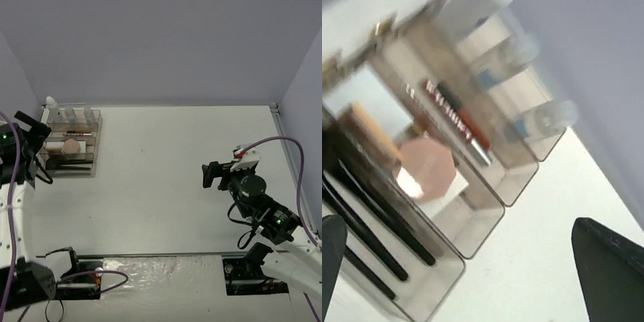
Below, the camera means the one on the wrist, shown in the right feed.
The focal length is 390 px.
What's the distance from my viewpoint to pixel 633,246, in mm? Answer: 109
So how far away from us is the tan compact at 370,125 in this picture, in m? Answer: 0.339
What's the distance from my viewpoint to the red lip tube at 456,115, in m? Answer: 0.481
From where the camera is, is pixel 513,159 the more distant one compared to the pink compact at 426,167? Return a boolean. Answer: true
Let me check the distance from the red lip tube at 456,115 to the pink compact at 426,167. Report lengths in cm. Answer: 11.7
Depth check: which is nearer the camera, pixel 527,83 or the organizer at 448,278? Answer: organizer at 448,278
